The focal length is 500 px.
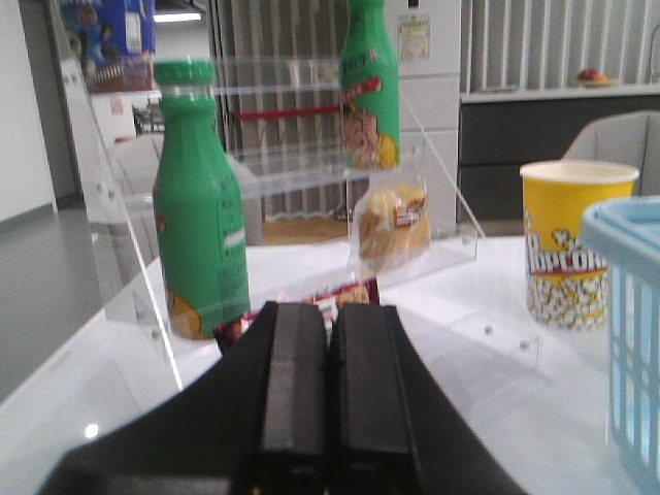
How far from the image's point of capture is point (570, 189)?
532 millimetres

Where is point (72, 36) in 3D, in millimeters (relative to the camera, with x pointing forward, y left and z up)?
(452, 229, 167)

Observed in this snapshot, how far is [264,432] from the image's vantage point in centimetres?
7.3

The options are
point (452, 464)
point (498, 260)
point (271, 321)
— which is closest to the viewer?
point (452, 464)

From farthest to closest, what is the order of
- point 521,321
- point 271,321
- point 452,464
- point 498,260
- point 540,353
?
point 498,260
point 521,321
point 540,353
point 271,321
point 452,464

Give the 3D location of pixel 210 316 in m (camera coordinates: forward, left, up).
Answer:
(0.376, 0.089, -0.068)

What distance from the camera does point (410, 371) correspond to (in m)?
0.090

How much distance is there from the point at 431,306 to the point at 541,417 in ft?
0.784

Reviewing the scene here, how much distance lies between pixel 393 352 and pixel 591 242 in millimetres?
296

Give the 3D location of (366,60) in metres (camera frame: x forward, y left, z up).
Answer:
(0.516, -0.036, 0.167)

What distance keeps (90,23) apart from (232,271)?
0.261m

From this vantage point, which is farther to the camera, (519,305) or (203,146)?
(519,305)

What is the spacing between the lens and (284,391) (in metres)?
0.082

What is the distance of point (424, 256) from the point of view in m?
0.509

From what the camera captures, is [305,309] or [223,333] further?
[223,333]

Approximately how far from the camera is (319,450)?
7.1 cm

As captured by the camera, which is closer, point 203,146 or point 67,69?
point 203,146

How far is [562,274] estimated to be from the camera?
1.861ft

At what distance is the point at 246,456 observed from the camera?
0.066m

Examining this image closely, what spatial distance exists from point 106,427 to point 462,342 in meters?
0.368

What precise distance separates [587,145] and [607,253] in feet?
4.854

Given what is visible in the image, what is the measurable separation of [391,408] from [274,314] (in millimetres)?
37

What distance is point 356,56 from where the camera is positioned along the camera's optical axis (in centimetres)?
52.0
